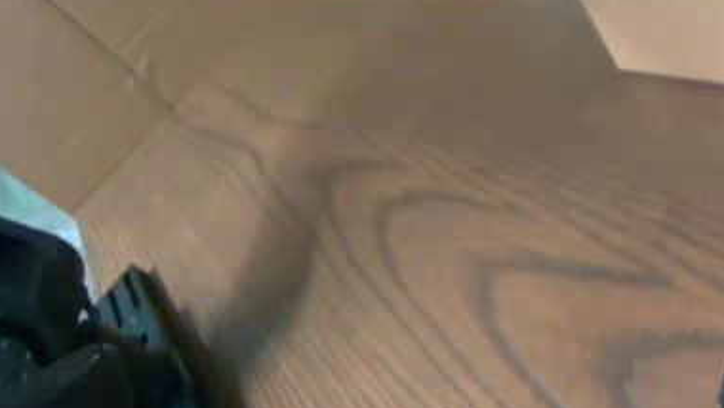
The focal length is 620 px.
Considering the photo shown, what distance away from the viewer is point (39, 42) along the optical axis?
878 millimetres

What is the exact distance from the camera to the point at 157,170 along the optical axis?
80.7 centimetres

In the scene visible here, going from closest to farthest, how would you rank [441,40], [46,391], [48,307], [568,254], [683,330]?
[46,391]
[683,330]
[568,254]
[48,307]
[441,40]

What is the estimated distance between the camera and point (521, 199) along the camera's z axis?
351mm

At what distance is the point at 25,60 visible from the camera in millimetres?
879

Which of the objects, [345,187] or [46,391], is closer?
[46,391]

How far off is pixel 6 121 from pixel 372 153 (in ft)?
2.117

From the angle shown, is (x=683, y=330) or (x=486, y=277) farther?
(x=486, y=277)

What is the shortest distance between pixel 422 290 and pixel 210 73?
680 millimetres

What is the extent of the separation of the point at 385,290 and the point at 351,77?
11.22 inches

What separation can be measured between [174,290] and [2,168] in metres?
0.498

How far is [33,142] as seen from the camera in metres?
0.915

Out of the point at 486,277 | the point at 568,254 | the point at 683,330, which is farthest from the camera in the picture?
the point at 486,277

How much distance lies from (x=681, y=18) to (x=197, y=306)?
0.412m

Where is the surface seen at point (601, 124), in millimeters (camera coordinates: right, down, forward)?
(138, -46, 343)

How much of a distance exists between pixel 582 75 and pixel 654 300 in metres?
0.173

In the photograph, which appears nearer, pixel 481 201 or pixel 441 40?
pixel 481 201

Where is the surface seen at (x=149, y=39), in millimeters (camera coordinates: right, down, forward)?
(-313, -246, 933)

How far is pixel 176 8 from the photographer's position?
36.82 inches

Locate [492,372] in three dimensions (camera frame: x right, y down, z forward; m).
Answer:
(0.063, 0.080, 0.294)

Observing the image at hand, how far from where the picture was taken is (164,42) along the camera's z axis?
37.13 inches

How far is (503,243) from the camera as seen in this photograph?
33.8 cm

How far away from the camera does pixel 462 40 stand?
0.508 metres
